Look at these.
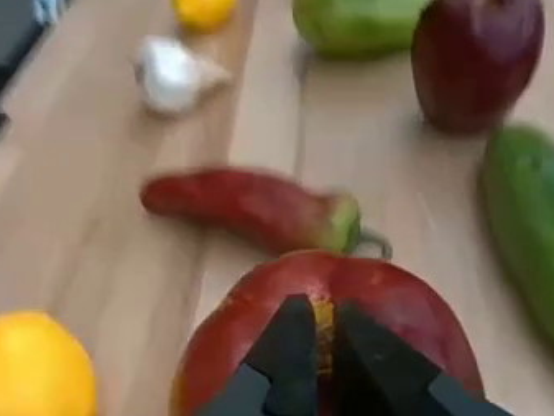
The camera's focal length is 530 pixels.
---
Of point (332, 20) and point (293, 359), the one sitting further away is point (332, 20).
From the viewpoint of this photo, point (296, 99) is 0.365 m away.
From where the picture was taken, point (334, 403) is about 0.093 m away.
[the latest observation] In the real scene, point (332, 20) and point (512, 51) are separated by 0.130 m, point to point.
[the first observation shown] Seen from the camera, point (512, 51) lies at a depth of 0.276 m.
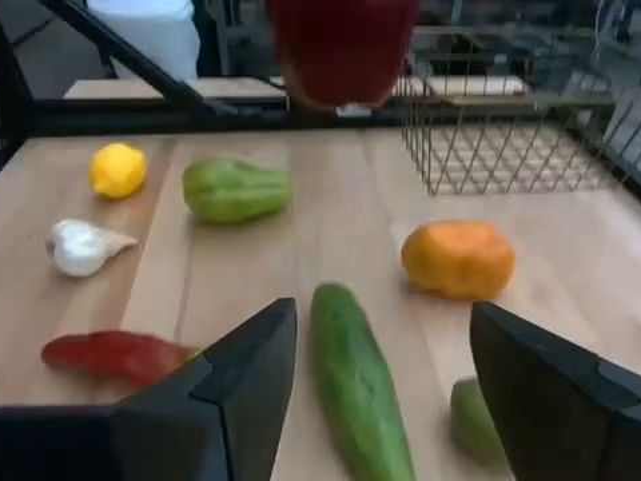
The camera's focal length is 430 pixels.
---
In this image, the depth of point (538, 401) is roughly 0.073 m.
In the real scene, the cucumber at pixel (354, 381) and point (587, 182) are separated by 0.415 m, point to point.
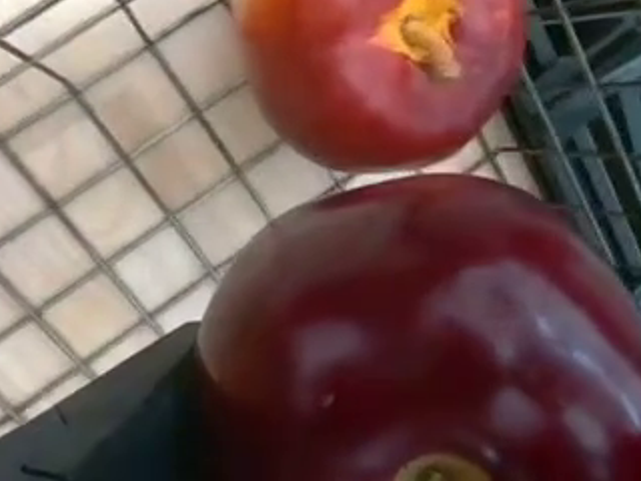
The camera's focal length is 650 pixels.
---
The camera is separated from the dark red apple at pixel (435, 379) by 0.070 m.
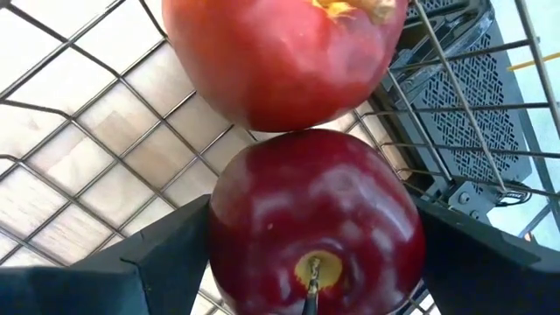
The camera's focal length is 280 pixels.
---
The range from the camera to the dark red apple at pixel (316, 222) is 0.073 m.
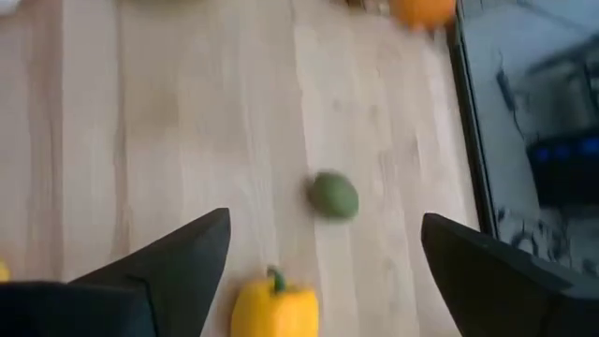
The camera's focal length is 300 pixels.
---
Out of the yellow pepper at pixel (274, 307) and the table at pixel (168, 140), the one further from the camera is the table.
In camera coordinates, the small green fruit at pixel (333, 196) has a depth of 0.324 m.
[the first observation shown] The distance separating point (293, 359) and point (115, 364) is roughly 0.188 m.
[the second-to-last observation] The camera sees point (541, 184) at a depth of 0.254 m.
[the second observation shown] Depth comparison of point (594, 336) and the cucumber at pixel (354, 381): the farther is point (594, 336).
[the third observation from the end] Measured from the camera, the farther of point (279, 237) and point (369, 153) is point (369, 153).
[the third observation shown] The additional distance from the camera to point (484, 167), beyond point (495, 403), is 0.179 m.
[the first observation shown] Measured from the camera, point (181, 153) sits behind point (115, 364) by 0.098 m.
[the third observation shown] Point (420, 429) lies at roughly 0.071 m from the camera.
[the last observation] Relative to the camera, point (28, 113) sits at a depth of 0.247 m.
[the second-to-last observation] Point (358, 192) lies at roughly 0.073 m from the camera.
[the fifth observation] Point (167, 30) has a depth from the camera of 0.309 m.
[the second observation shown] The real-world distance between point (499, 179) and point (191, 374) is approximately 0.504 m.
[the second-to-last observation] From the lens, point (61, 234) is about 0.135 m away.
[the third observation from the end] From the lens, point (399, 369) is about 0.071 m away.
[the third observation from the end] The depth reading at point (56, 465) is 0.063 m.
